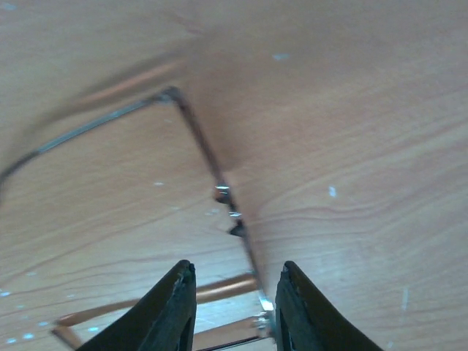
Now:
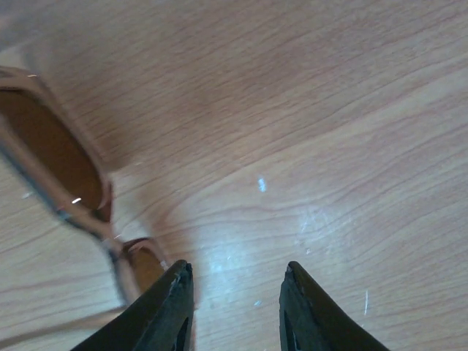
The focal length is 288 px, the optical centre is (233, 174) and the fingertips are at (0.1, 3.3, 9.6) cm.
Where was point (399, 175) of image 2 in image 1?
[433, 192]
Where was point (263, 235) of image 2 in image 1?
[330, 232]
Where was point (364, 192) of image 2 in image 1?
[406, 204]
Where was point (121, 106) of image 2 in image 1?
[241, 125]
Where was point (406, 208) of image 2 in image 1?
[438, 219]
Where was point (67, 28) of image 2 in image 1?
[215, 71]
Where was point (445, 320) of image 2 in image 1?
out of view
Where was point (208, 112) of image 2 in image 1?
[300, 134]
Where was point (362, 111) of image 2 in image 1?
[408, 142]
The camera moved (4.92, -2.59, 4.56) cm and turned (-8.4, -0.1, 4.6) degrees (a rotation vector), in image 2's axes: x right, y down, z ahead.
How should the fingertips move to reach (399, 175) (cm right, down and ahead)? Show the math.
Match in image 1: (433, 192)
Lens distortion: small
Without the rotation = (433, 192) rotated by (8.4, 0.1, -4.6) degrees = (434, 133)
Parallax in y = 133 - 175 = -42 px
Pixels from centre = 133 - 174 = -41 px
Depth = (focal length · move down - pixels from centre · move ahead) / parallax = (288 · (-2.59) - (-41) · 4.56) / (-42) = (-745.92 - (-186.96)) / (-42) = -558.96 / (-42) = 13.3 cm
Right of the camera = (x - centre x) · depth / focal length = (399 - 233) · 13.3 / 288 = 7.7 cm
Down from the camera = (y - centre y) · depth / focal length = (175 - 174) · 13.3 / 288 = 0.0 cm
Offset = (right, down, depth) - fingertips = (7.7, 0.0, 13.3) - (0.1, 3.3, 9.6) = (7.6, -3.3, 3.7) cm
Would closing now pinch that exact spot? no
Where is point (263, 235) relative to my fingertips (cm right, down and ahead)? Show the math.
Match in image 1: (330, 232)
Lens distortion: small
Without the rotation = (330, 232) rotated by (8.4, 0.1, -4.6) degrees = (332, 181)
Parallax in x = 332 - 263 = 69 px
Pixels from centre = 332 - 233 = 99 px
Depth = (focal length · move right - pixels from centre · move ahead) / parallax = (288 · 4.92 - 99 · 4.56) / 69 = (1416.96 - 451.44) / 69 = 965.52 / 69 = 14.0 cm
Right of the camera = (x - centre x) · depth / focal length = (263 - 233) · 14.0 / 288 = 1.5 cm
Down from the camera = (y - centre y) · depth / focal length = (235 - 174) · 14.0 / 288 = 3.0 cm
Offset = (right, down, depth) - fingertips = (1.5, 3.0, 14.0) - (0.1, 3.3, 9.6) = (1.4, -0.3, 4.4) cm
Would closing now pinch that exact spot? no
